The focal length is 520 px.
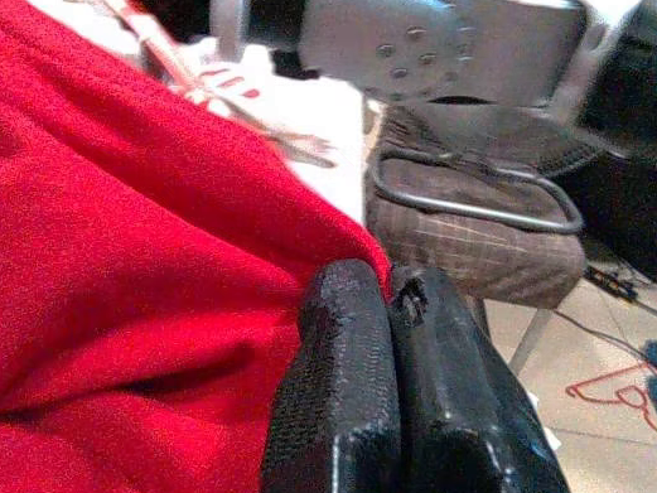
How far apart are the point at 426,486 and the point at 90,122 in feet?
0.283

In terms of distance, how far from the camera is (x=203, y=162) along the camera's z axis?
0.096 metres

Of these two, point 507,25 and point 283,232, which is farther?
point 507,25

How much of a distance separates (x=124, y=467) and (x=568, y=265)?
3.108 ft

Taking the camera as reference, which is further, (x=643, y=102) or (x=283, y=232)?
(x=643, y=102)

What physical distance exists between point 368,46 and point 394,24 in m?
0.012

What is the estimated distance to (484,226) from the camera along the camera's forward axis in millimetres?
929

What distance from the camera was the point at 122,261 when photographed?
0.094 meters

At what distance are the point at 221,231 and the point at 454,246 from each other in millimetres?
853

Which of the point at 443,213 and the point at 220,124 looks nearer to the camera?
the point at 220,124

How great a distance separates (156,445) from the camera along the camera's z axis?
0.322 ft

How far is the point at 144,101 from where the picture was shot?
3.75 inches

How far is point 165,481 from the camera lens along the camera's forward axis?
97 millimetres

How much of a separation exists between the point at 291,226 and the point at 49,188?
4.5 centimetres

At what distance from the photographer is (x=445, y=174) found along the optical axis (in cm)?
100.6

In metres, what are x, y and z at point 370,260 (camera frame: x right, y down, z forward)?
(0.008, 0.003, 0.094)

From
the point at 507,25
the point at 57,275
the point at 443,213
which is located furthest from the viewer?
the point at 443,213

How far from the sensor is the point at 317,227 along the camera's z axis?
9.7cm

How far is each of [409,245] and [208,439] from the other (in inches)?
33.25

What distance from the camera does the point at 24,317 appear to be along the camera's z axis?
0.312 feet

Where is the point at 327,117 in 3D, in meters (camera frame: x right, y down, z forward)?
(-0.001, -0.106, 0.420)

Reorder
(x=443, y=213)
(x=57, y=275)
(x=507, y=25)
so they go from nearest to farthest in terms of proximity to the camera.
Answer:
(x=57, y=275), (x=507, y=25), (x=443, y=213)

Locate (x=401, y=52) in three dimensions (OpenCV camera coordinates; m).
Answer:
(0.027, -0.071, 0.184)
